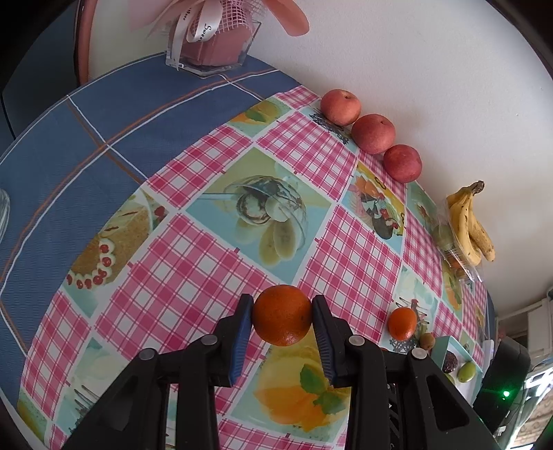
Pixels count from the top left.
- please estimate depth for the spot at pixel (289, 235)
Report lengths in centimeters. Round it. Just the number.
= 21
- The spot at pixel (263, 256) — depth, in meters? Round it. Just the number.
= 0.19
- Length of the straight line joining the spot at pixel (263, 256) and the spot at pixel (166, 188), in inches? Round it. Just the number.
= 4
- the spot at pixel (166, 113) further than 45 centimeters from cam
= no
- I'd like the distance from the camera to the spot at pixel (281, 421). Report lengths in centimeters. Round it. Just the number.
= 14
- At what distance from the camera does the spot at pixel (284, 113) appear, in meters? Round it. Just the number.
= 0.28
